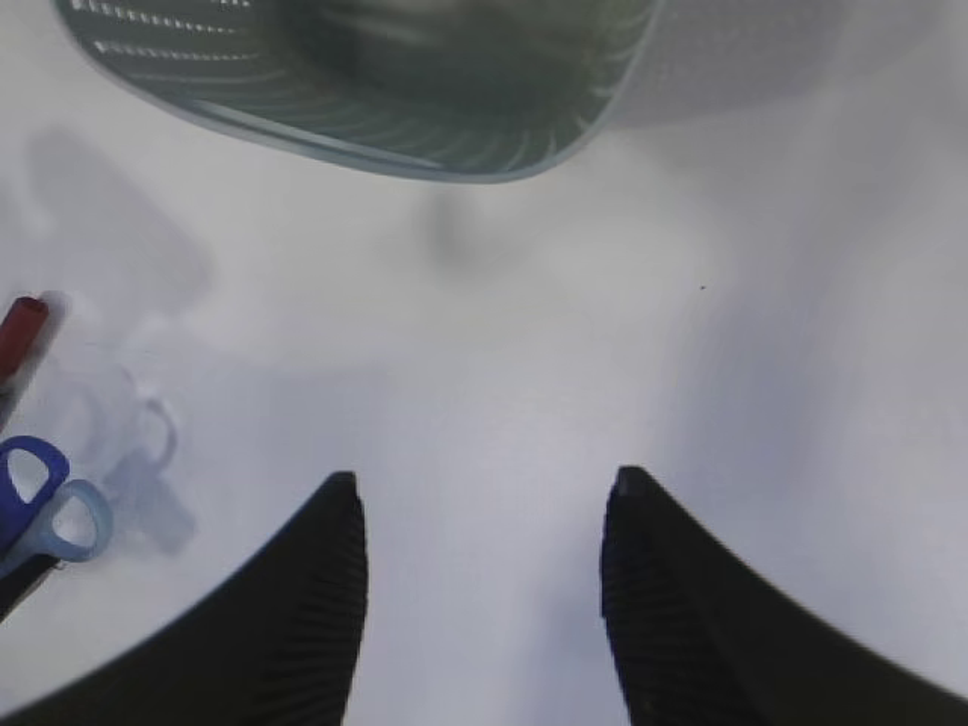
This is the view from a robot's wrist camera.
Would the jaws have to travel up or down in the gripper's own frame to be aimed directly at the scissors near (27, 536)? You'd move down.
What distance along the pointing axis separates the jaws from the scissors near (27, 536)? That'd be 0.159 m.
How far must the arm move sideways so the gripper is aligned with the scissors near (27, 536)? My estimate is 0.189 m to the left.
